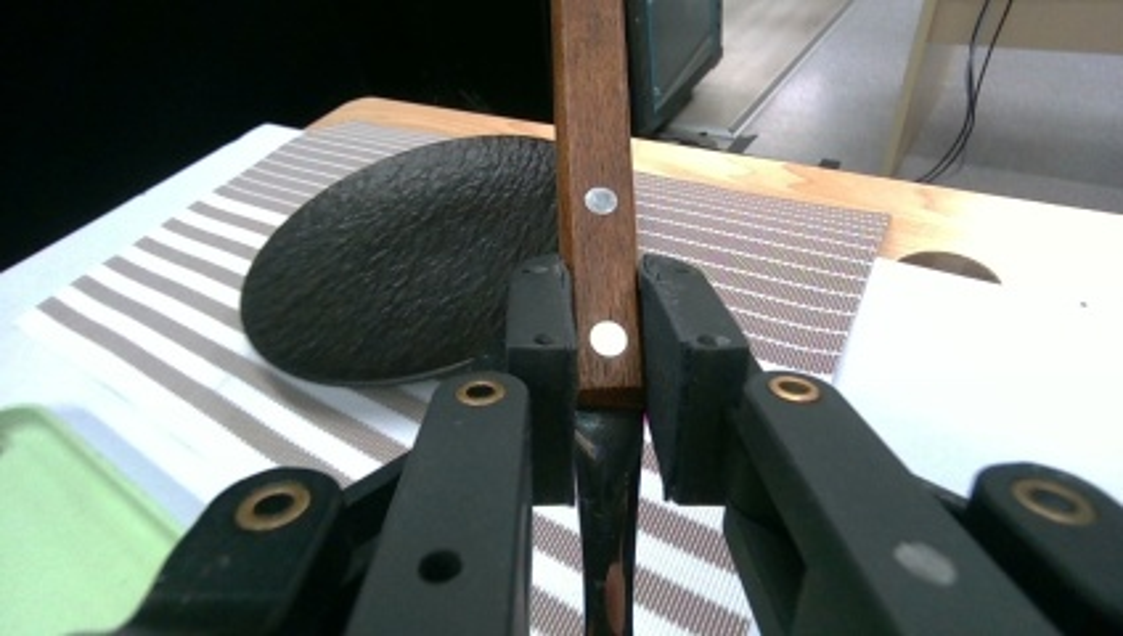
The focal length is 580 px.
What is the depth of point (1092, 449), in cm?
19.6
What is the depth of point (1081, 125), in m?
1.431
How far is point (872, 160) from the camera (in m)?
1.523
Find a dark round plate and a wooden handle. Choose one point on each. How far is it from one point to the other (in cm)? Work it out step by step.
Dark round plate: at (380, 271), depth ~ 32.1 cm
Wooden handle: at (591, 49), depth ~ 10.8 cm
Gap in the image plane ~ 11.0 cm
Depth gap = 32.1 - 10.8 = 21.3 cm
Distance = sqrt(gap in the image plane**2 + depth gap**2) = sqrt(11.0**2 + 21.3**2) = 24.0 cm
